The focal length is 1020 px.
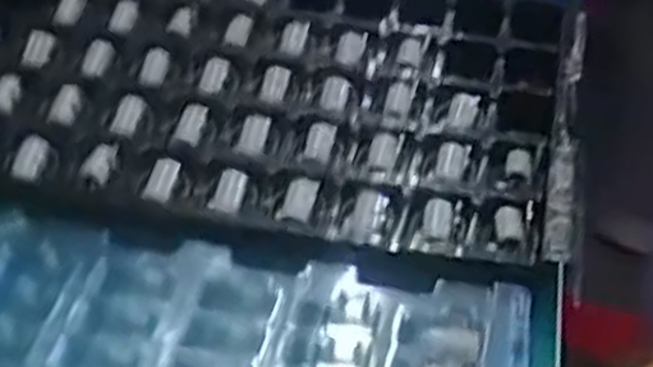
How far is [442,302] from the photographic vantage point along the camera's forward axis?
41.6cm

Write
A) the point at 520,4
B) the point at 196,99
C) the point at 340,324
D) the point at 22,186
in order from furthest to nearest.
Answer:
the point at 520,4 > the point at 196,99 > the point at 22,186 > the point at 340,324

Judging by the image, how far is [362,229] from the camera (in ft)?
1.490

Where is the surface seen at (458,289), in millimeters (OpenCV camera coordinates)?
(54, 44, 420)

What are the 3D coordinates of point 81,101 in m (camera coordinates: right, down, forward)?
(-0.120, -0.040, 0.504)

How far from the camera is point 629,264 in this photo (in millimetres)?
1249

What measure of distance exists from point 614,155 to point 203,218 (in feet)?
2.182

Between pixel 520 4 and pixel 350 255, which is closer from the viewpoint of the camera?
pixel 350 255

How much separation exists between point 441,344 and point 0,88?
256mm

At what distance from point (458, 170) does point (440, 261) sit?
0.059m

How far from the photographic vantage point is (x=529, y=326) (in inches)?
15.96

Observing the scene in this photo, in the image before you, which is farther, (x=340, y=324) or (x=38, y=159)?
(x=38, y=159)

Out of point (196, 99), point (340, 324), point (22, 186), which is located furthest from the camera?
point (196, 99)

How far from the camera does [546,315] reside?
16.24 inches

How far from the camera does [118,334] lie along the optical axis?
419 millimetres

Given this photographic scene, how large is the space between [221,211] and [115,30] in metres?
0.151

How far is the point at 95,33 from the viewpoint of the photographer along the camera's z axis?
0.553 m

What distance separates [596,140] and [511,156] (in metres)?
0.557

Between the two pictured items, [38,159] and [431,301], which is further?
[38,159]

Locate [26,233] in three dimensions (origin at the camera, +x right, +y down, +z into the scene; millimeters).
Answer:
(-130, 21, 449)

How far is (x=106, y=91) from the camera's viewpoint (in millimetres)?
516

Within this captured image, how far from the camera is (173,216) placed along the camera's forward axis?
45.4 centimetres

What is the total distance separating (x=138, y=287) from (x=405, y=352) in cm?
11.5
